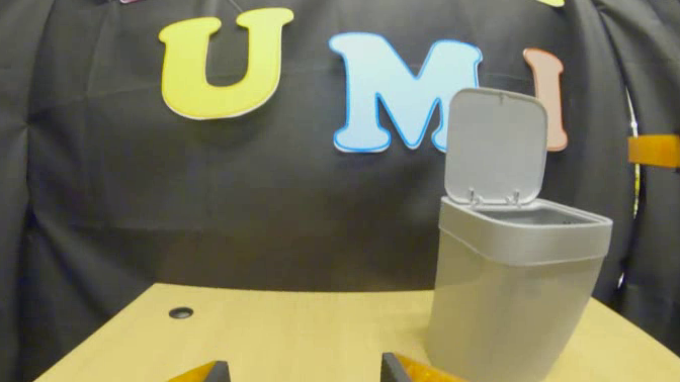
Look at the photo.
Q1. Find which of the surface at column 546, row 338 and the surface at column 111, row 303 lies farther from the camera.
A1. The surface at column 111, row 303.

Q2. what is distance of the bin at column 511, row 303 to the camera
A2. 32.9 centimetres.

Q3. From the camera, how far is the surface at column 232, row 357?
A3. 47.1 centimetres.

Q4. what is distance of the surface at column 509, row 363 to the camera
A4. 33.7 centimetres.

Q5. distance camera the surface at column 410, row 241
A5. 78.8 centimetres.

Q6. Check: the surface at column 338, row 115 nearer than 200 centimetres to camera?
A6. Yes.

